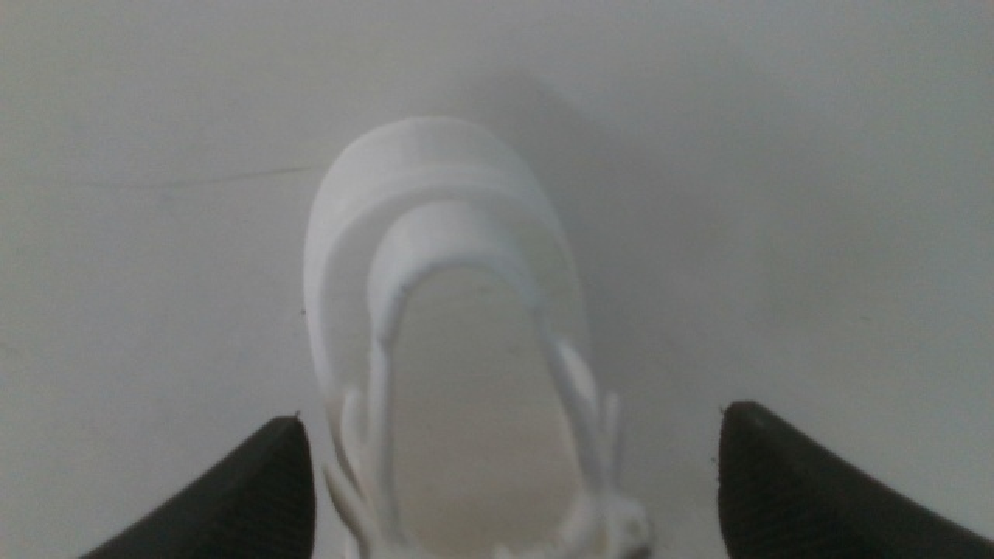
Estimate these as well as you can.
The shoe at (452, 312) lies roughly 28 millimetres from the fingertips.
